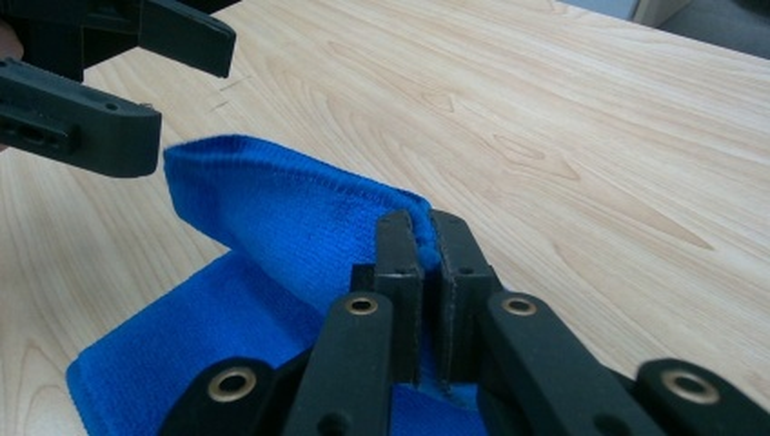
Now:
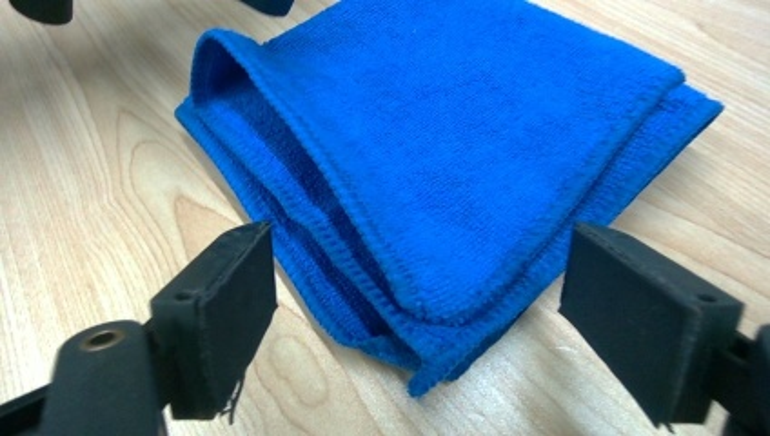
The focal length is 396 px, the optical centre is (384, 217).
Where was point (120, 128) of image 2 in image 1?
[25, 368]
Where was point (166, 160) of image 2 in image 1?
[62, 412]
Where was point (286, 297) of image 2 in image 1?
out of view
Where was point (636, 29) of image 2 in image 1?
[503, 252]
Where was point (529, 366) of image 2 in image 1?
out of view
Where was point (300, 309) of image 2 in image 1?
out of view
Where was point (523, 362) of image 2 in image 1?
out of view
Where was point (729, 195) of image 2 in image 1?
out of view
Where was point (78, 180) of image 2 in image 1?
out of view
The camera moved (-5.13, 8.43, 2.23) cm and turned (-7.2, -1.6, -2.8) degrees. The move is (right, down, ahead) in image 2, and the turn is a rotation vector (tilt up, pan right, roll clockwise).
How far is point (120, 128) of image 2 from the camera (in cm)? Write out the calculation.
In image 1: (25, 368)
Lens distortion: small
With the camera's turn undone = (25, 368) rotated by (7.2, 1.6, 2.8) degrees = (51, 294)
Parallax in y = 294 - 128 = 166 px
Pixels from centre = 294 - 217 = 77 px
Depth = (focal length · move down - pixels from centre · move ahead) / parallax = (396 · 8.43 - 77 · 2.23) / 166 = (3338.28 - 171.71) / 166 = 3166.57 / 166 = 19.1 cm
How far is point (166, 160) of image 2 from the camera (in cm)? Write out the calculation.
In image 1: (62, 412)
Lens distortion: small
With the camera's turn undone = (62, 412) rotated by (7.2, 1.6, 2.8) degrees = (87, 336)
Parallax in y = 336 - 160 = 176 px
Pixels from centre = 336 - 217 = 119 px
Depth = (focal length · move down - pixels from centre · move ahead) / parallax = (396 · 8.43 - 119 · 2.23) / 176 = (3338.28 - 265.37) / 176 = 3072.91 / 176 = 17.5 cm
